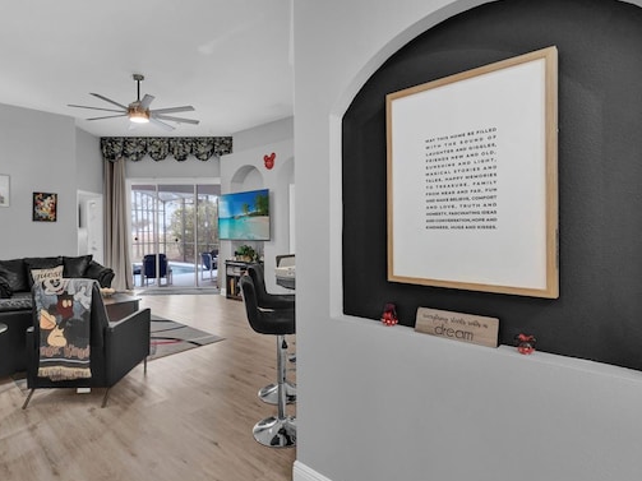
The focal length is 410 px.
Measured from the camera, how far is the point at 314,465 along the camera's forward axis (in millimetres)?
1969

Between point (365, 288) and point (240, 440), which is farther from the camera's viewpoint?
point (240, 440)

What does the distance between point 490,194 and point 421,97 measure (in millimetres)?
454

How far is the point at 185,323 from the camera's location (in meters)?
5.38

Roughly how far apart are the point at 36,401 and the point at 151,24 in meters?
3.26

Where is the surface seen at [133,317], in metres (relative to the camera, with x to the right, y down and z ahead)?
(-1.47, 0.60, 3.11)

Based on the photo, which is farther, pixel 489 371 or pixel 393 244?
pixel 393 244

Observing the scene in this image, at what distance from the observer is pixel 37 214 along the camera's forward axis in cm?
612

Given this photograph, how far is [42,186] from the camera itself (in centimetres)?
616

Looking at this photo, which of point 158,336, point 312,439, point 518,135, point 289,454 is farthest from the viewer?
point 158,336

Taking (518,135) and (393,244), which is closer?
(518,135)

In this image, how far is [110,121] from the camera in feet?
21.7

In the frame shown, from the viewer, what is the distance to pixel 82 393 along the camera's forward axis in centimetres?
305

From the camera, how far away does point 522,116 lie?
132cm

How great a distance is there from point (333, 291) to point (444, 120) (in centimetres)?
85

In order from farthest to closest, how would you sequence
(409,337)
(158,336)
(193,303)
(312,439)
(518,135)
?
(193,303), (158,336), (312,439), (409,337), (518,135)

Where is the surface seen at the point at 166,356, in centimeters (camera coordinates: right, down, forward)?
(-153, 114, 395)

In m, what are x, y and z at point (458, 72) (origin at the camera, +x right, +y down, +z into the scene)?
(0.49, -0.60, 1.48)

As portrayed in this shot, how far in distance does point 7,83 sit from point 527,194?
614 cm

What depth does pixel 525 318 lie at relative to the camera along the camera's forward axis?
1400mm

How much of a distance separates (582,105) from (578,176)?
212 millimetres

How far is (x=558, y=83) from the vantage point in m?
1.29

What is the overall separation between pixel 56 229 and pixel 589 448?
7.24 m
